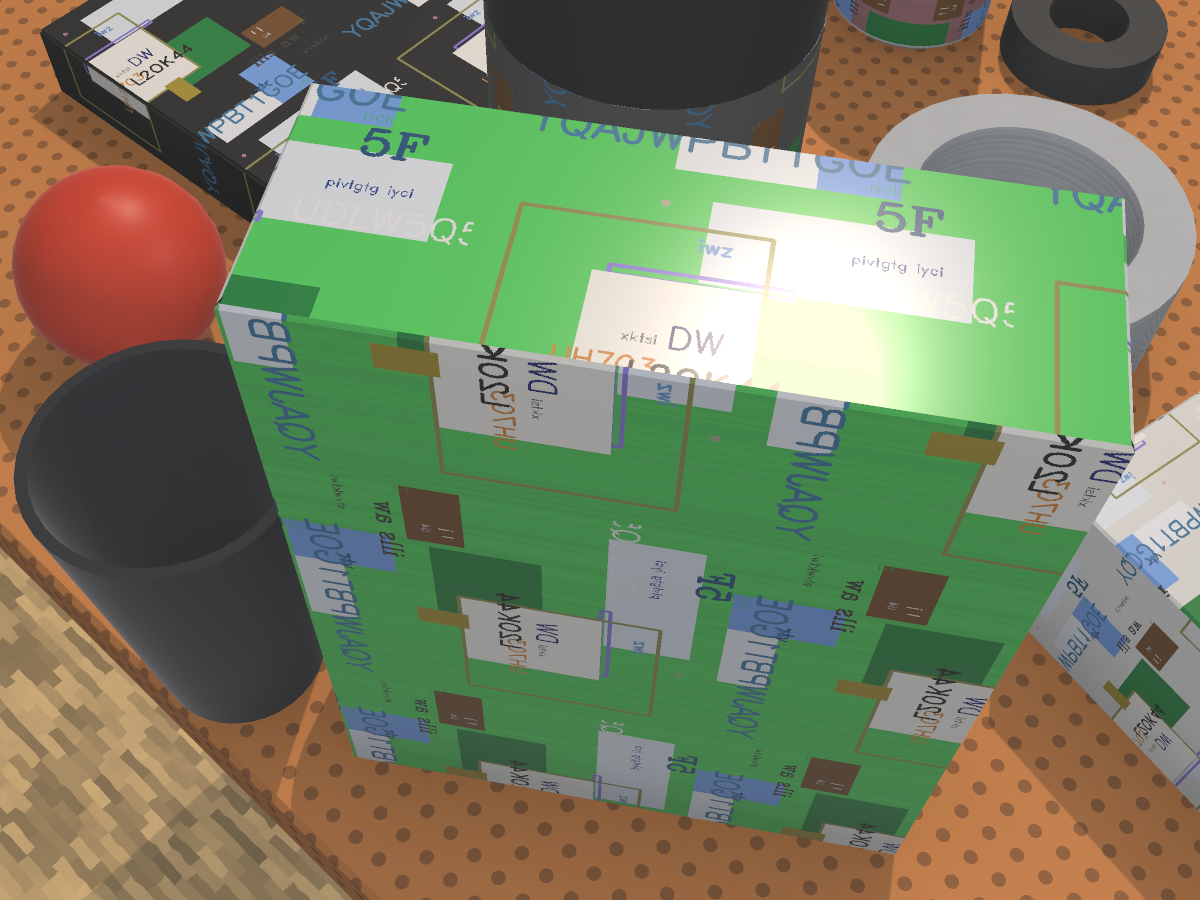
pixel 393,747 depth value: 15.6 inches
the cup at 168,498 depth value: 15.7 inches
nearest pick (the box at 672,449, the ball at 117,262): The box
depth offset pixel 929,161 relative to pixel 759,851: 3.6 inches
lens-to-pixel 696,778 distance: 14.8 inches
